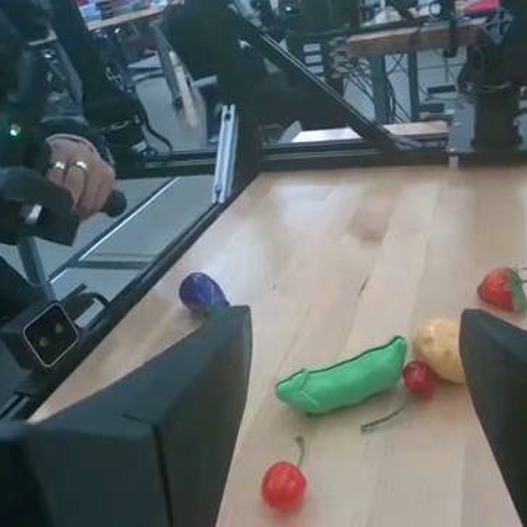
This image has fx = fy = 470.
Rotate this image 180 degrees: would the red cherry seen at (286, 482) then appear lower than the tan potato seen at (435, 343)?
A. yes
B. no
B
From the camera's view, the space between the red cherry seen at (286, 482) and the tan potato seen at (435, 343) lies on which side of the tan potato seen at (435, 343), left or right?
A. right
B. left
B
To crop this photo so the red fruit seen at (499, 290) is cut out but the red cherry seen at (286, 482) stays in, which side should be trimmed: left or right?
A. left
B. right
B
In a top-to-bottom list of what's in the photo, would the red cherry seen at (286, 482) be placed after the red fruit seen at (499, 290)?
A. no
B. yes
B
